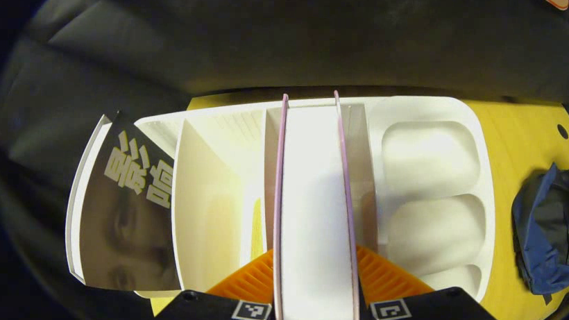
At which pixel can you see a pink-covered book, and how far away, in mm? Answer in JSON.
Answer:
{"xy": [315, 222], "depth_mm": 87}

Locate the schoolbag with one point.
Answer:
(557,229)

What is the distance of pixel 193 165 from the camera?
20.5 cm

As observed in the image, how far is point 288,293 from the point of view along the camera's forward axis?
0.08 meters

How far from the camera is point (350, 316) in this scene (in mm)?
67

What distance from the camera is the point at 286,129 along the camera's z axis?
0.352 feet

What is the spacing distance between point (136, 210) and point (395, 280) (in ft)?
0.62

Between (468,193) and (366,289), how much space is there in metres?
0.12

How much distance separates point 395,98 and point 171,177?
22.5 centimetres

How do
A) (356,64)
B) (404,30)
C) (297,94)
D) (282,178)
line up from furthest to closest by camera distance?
(297,94) → (356,64) → (404,30) → (282,178)

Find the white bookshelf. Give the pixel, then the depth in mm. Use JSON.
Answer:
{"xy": [429, 111], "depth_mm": 150}

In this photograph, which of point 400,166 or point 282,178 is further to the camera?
point 400,166

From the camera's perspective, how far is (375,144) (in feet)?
0.50

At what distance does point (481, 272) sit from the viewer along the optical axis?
0.329 ft

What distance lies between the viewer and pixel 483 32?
0.15m

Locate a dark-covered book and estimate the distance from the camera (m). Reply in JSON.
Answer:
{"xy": [134, 208], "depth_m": 0.151}

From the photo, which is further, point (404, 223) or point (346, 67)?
point (346, 67)

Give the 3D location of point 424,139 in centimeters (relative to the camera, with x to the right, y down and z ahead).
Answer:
(11.7, -1.8, 16.0)

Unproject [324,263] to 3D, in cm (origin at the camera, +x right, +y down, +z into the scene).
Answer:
(1.4, 4.8, 8.0)

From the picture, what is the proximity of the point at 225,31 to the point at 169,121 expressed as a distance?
131mm

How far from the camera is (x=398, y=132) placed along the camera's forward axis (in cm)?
16.0
